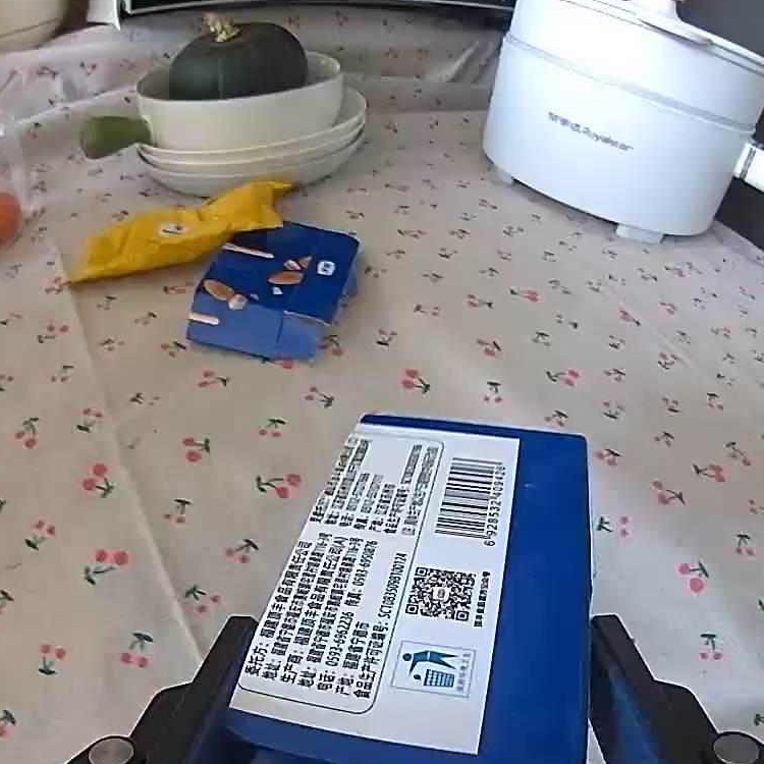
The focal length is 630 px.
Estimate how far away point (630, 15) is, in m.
0.322
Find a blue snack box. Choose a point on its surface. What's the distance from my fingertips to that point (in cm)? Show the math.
Where the fingertips would meet: at (427, 631), depth ~ 13.1 cm
Blue snack box: at (415, 670), depth ~ 9.3 cm
Ahead = object depth - fingertip depth = 9.3 - 13.1 = -3.8 cm
Right of the fingertips ~ -0.2 cm
Down from the fingertips ~ -0.3 cm
Total distance = sqrt(ahead**2 + right**2 + down**2) = sqrt((-3.8)**2 + (-0.2)**2 + (-0.3)**2) = 3.8 cm
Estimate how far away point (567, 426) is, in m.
0.288
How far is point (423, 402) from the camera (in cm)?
28.9
